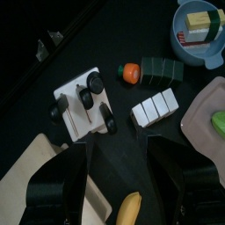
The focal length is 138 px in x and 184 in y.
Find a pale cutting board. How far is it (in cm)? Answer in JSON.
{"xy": [21, 179], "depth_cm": 18.9}
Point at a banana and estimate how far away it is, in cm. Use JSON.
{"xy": [130, 209], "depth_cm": 25.1}
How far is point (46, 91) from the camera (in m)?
0.340
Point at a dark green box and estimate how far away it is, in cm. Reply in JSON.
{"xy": [162, 69], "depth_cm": 30.3}
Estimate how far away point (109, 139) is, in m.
0.308
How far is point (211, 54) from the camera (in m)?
0.323
